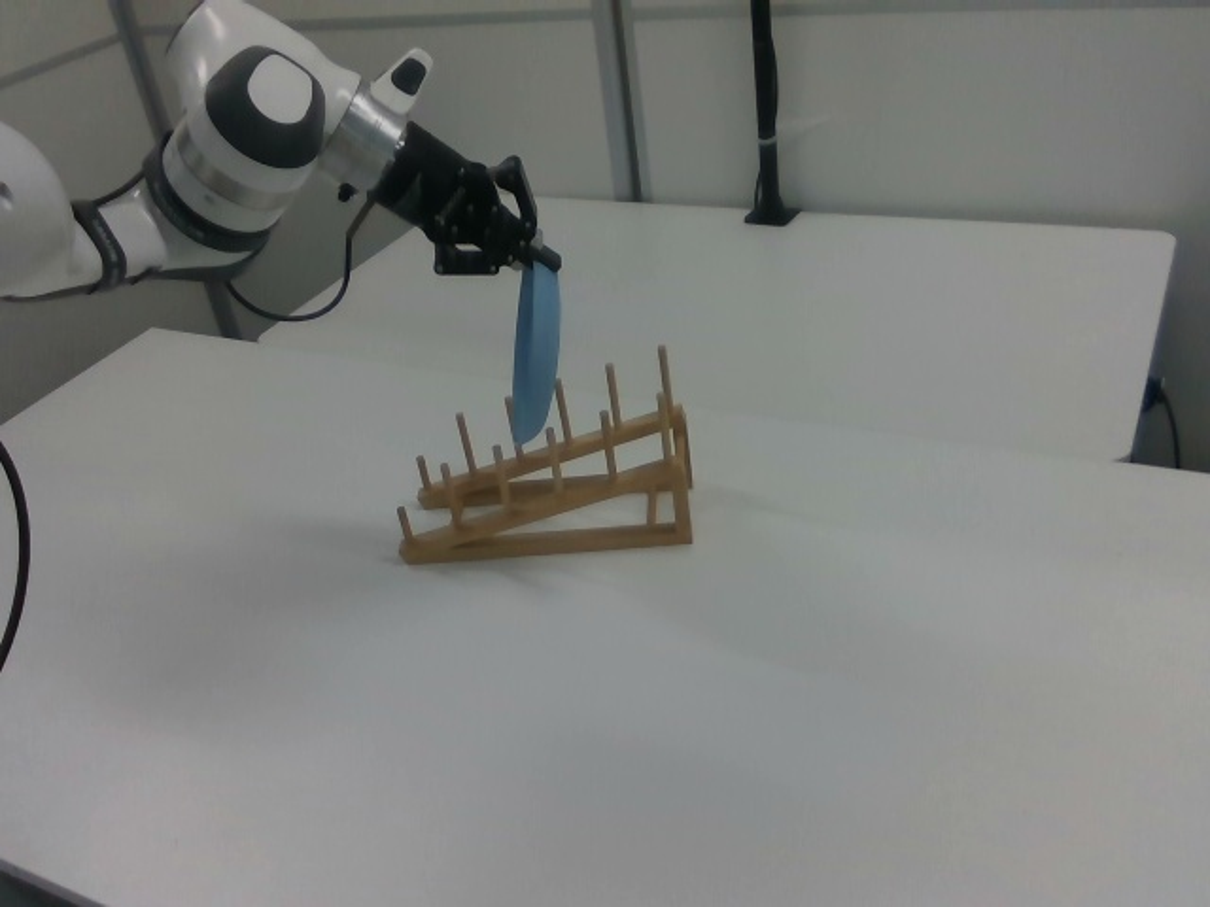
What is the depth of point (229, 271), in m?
0.930
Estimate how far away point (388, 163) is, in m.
0.956
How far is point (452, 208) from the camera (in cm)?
100.5
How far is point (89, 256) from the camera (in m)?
0.811
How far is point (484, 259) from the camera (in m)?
1.040
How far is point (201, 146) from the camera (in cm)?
83.7
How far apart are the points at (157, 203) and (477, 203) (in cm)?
26.0
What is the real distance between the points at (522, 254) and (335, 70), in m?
0.222
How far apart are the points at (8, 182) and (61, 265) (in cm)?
7.5
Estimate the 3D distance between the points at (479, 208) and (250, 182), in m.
0.214
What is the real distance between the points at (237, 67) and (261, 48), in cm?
4.2
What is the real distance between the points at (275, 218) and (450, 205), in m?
0.164
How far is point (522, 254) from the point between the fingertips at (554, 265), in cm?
3.6
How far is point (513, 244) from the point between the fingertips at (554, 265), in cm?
4.4
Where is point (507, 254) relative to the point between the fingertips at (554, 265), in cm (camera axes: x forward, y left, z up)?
-2.4, 4.2, 0.6
